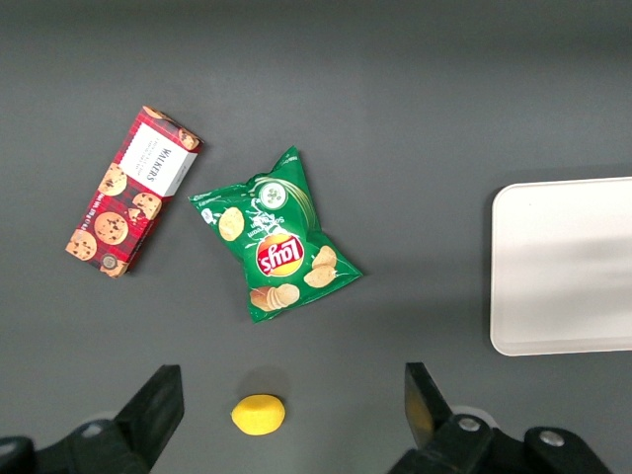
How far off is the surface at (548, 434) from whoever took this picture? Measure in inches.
It's roughly 3.6 inches from the lens.

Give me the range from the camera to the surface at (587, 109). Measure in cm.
Depth: 51.2 centimeters.

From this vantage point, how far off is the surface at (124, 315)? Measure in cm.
56.4 centimeters from the camera.

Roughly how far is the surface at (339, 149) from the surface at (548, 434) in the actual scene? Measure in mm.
461 millimeters

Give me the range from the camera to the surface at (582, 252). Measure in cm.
Roughly 54.5 centimeters from the viewpoint.

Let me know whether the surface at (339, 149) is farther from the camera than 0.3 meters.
yes

